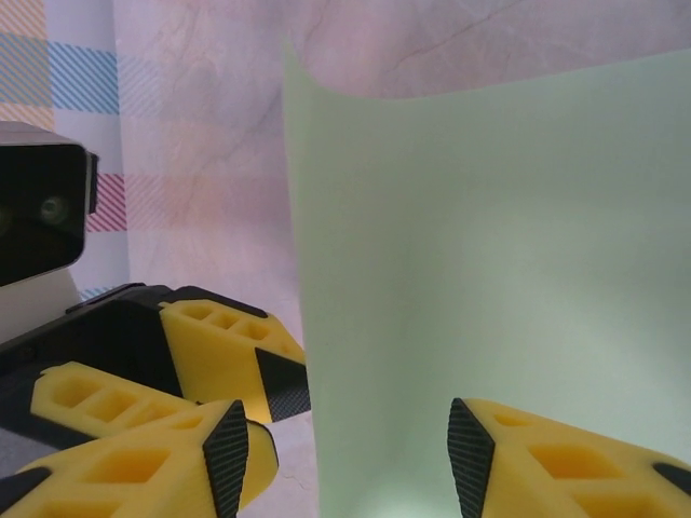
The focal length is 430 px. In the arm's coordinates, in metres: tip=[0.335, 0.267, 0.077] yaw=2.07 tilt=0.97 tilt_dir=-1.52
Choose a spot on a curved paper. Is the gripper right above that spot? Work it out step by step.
Curved paper: at (486, 248)
Spot straight below the gripper: (518, 356)
Gap right in the image ≈ -0.012 m
Gap up in the image ≈ 0.034 m
Image right, in the arm's axes = (cos(yaw), sin(yaw)) = (cos(2.07), sin(2.07)) = (-0.479, 0.878)
Image up, in the arm's axes = (-sin(yaw), cos(yaw)) = (-0.878, -0.479)
Move = gap right * image right + gap up * image up = -0.012 * (-0.479, 0.878) + 0.034 * (-0.878, -0.479) = (-0.024, -0.027) m
Target = tip + move = (0.335, 0.267) + (-0.024, -0.027) = (0.311, 0.240) m
Distance to move = sqrt((-0.024)^2 + (-0.027)^2) = 0.036 m
Lined up (within 0.02 m)? 0.036 >= 0.02, so no
